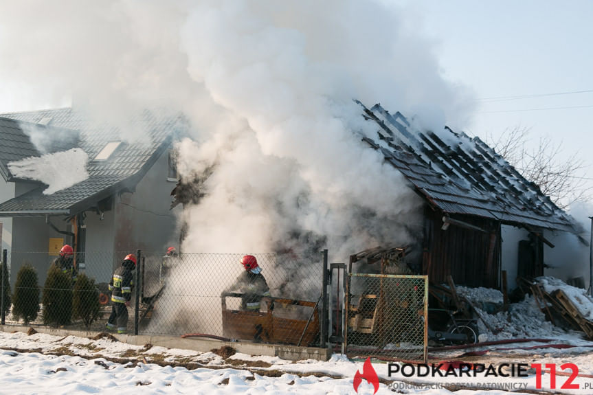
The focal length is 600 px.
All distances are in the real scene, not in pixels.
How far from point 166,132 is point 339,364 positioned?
41.6 ft

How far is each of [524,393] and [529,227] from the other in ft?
30.4

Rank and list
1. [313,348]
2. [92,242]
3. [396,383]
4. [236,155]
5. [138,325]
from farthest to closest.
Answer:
[92,242] > [236,155] > [138,325] > [313,348] > [396,383]

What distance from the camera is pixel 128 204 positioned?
57.9ft

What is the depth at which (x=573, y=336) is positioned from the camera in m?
11.7

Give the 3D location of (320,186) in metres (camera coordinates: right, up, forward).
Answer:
(0.44, 0.20, 11.01)

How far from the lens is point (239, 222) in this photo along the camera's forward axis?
1276 cm

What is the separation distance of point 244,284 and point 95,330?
3217 mm

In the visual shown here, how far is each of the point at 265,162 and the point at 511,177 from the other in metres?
9.77

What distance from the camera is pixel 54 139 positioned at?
20312 mm

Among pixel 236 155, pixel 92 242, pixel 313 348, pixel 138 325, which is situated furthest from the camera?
pixel 92 242

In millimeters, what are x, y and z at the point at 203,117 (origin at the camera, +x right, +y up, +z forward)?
(-2084, 1793, 13477)

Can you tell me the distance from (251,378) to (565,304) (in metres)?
7.75

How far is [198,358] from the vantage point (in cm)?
877

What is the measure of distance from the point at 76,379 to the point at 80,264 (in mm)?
9295

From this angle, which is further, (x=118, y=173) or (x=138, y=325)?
(x=118, y=173)

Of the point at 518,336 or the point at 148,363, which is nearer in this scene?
the point at 148,363

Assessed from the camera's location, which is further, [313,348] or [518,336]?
[518,336]

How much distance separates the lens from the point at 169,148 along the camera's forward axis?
1894 cm

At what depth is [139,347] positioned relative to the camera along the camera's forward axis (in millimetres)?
9719

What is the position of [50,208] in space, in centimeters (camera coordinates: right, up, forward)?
(-649, -29, 1595)

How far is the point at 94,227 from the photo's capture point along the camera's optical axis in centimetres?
1739

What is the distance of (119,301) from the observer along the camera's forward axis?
11.0 metres
